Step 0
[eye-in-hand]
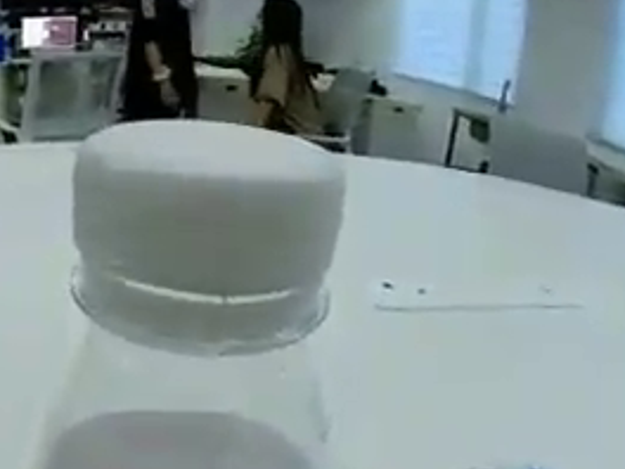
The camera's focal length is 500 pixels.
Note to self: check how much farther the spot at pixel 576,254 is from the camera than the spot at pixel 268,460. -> 2.2 feet
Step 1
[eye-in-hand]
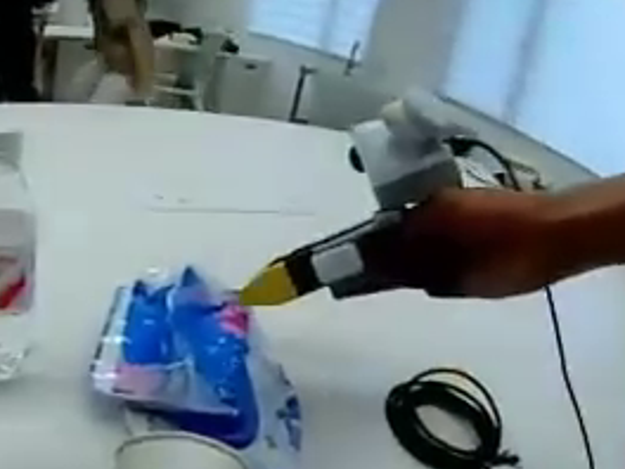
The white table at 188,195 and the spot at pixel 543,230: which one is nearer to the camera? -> The spot at pixel 543,230
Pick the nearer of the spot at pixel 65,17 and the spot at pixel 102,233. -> The spot at pixel 102,233
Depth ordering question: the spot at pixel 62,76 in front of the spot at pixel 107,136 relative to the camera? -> No
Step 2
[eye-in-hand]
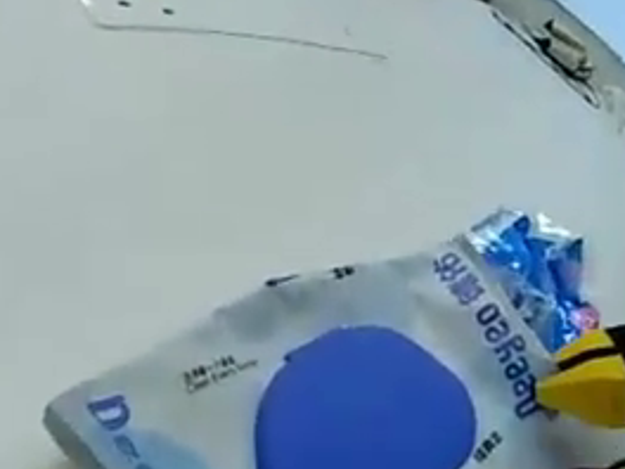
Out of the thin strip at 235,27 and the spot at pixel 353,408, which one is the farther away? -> The thin strip at 235,27
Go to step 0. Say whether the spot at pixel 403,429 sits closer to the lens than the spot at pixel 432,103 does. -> Yes
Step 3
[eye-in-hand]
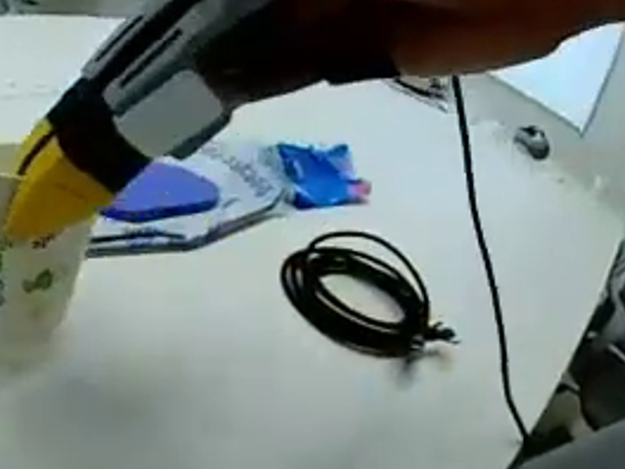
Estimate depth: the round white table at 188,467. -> 0.6 feet
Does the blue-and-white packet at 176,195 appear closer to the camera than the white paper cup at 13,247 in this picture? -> No
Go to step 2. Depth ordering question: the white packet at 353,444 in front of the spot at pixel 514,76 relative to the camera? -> Yes
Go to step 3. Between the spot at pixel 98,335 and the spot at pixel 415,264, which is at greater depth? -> The spot at pixel 415,264
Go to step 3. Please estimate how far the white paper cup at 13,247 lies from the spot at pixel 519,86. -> 8.4 feet
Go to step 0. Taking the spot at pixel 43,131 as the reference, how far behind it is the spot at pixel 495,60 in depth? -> 4.9 feet
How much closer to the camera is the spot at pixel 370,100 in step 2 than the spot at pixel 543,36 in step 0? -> 8.3 feet
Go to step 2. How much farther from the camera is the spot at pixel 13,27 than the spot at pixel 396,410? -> 0.3 feet
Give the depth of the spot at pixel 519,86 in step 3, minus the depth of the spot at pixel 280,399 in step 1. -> 6.4 feet
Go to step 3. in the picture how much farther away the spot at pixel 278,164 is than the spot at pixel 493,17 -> 0.9 feet
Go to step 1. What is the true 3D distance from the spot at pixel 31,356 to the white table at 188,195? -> 1.3 feet
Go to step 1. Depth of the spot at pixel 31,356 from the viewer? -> 1.0 feet
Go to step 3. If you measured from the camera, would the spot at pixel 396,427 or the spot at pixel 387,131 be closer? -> The spot at pixel 396,427
